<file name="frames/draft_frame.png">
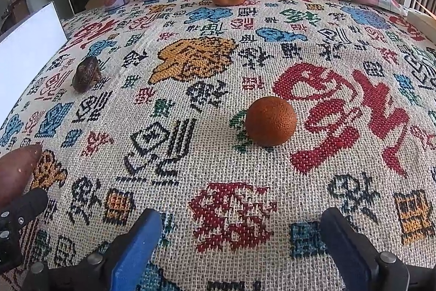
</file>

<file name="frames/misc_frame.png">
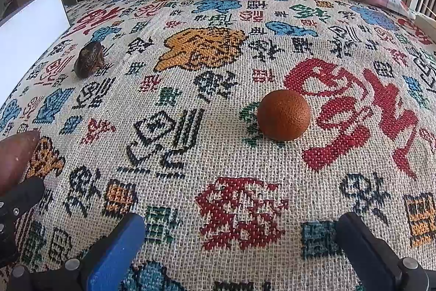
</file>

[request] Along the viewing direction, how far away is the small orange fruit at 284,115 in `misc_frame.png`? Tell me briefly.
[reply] 0.125 metres, roughly.
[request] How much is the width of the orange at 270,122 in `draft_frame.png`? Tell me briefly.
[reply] Best guess: 0.032 metres.
